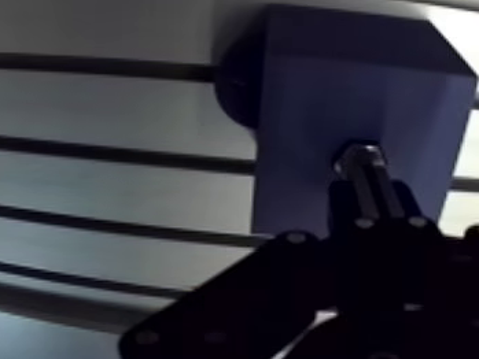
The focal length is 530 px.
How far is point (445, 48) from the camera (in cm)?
19.6
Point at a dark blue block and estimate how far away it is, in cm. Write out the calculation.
Location: (371, 81)
Endpoints: (258, 119), (465, 125)
Size in the image = sqrt((465 - 258)^2 + (125 - 119)^2) = 207 px
Actual size: about 7.4 cm
Distance from the camera = focal length * actual size / size in the image = 530 * 7.4 / 207 = 18.9 cm
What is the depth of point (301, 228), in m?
0.200
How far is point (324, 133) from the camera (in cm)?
18.2
